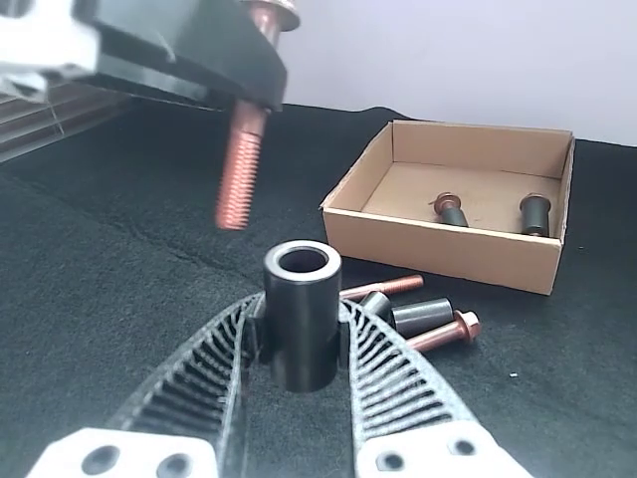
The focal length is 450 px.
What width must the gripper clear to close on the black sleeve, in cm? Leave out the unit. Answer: 1.9
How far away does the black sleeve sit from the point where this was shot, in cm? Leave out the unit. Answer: 11.2
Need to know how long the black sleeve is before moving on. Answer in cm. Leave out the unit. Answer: 4.2
